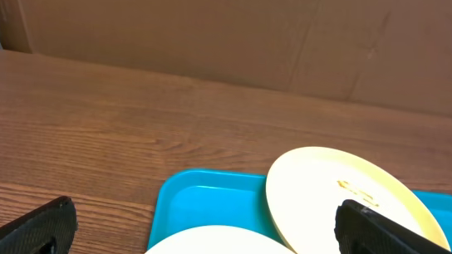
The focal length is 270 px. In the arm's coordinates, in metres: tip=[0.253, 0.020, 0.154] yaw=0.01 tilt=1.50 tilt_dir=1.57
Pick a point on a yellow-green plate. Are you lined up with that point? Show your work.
Yellow-green plate: at (330, 198)
Where the gripper would land if lowered straight down: below the picture
Error right in the picture ≈ 0.170 m
Error up in the picture ≈ 0.160 m
Picture right, in the arm's axes = (cos(yaw), sin(yaw)) = (cos(0.01), sin(0.01)) = (1.000, 0.010)
Picture up, in the arm's axes = (-sin(yaw), cos(yaw)) = (-0.010, 1.000)
Move = error right × picture right + error up × picture up = 0.170 × (1.000, 0.010) + 0.160 × (-0.010, 1.000) = (0.168, 0.162) m
Goal = tip + move = (0.253, 0.020) + (0.168, 0.162) = (0.421, 0.182) m
Length of the move = √(0.168² + 0.162²) = 0.233 m
Lined up (within 0.02 m)? 0.233 ≥ 0.02, so no
